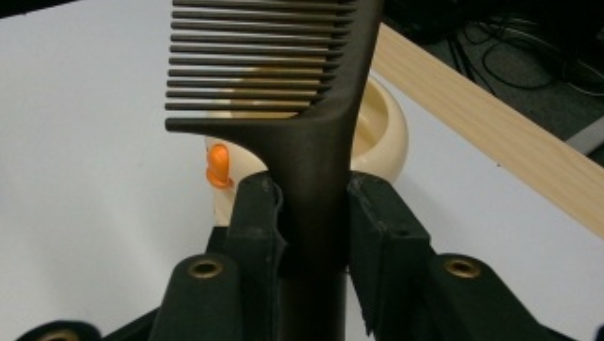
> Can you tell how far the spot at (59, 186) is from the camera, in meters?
0.274
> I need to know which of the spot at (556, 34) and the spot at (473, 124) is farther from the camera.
spot at (556, 34)
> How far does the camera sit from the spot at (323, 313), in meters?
0.096
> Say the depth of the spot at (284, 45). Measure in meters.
0.099
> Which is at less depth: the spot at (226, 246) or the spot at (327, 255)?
spot at (226, 246)
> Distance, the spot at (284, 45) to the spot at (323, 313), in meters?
0.065
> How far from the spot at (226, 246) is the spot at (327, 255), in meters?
0.030
